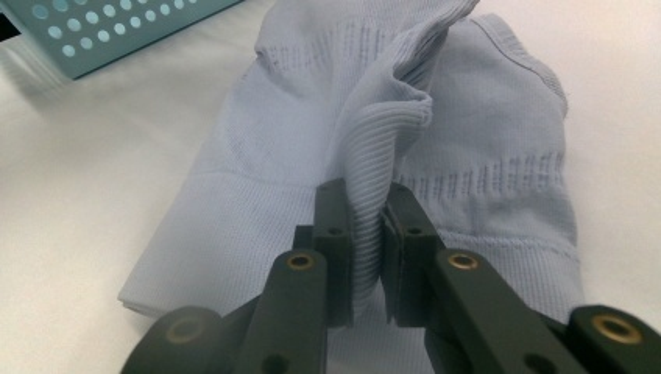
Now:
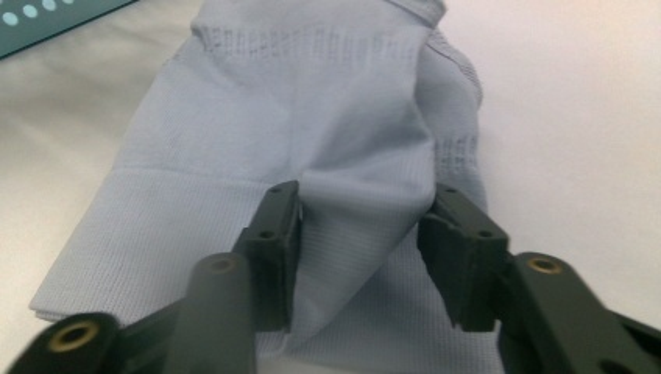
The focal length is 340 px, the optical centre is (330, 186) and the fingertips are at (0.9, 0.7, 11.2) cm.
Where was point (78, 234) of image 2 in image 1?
[160, 234]
